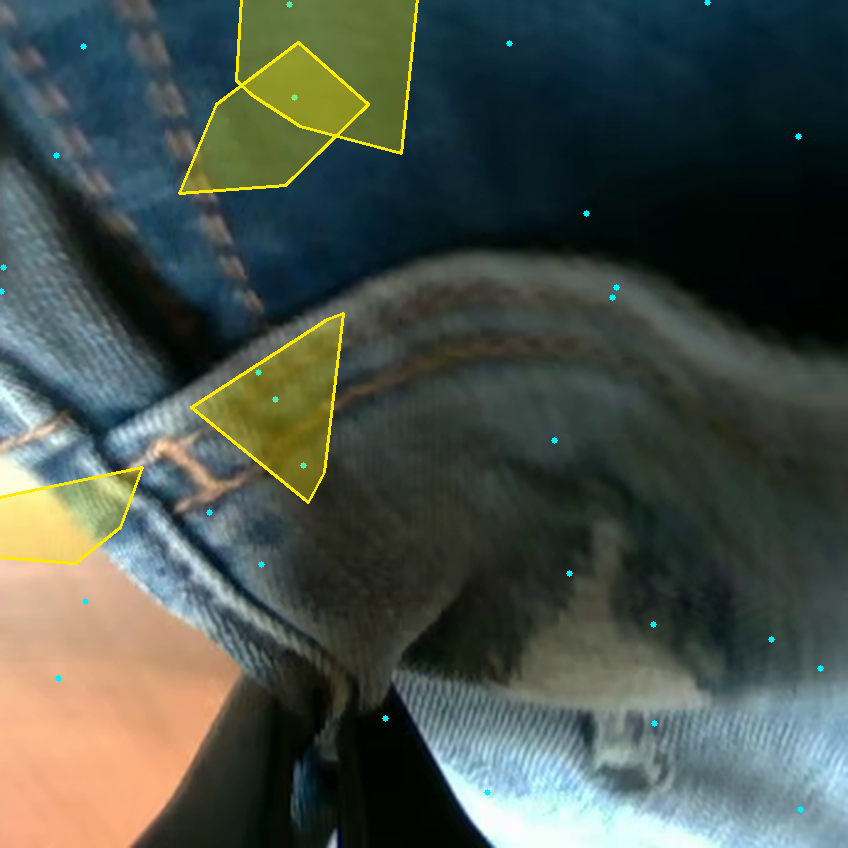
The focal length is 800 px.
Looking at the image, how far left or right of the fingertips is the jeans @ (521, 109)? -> Right 1.9 cm.
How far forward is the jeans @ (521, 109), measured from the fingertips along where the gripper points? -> 0.7 cm.
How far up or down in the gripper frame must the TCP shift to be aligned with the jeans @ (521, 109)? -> Up 6.4 cm.
